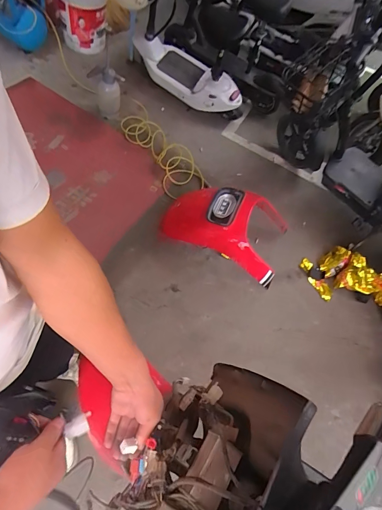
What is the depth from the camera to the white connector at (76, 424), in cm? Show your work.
Opposite edges: (63, 433), (87, 420)
Actual span across the view ≈ 3.7 cm
Apparent span = √((87 - 63)² + (433 - 420)²) = 27 px
Focal length ≈ 310 px
Distance from the camera = focal length × actual span / apparent span = 310 × 3.7 / 27 = 42.5 cm
